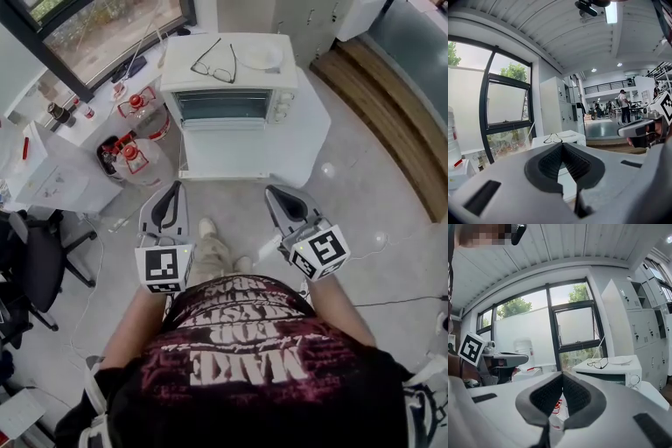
**Question:** Where along the depth axis is the oven located at 615,372, counting from the camera? [cm] Round it. Write numbers in words.
**Answer:** Thirty centimetres.

**Question:** Is point 595,361 more distant from the camera than 100 centimetres? Write 1 for yes and 0 for no.
**Answer:** 0

**Question:** I want to know how far point 622,288 is from the camera. [cm] Round it. Write numbers in words.
**Answer:** Sixty-five centimetres.

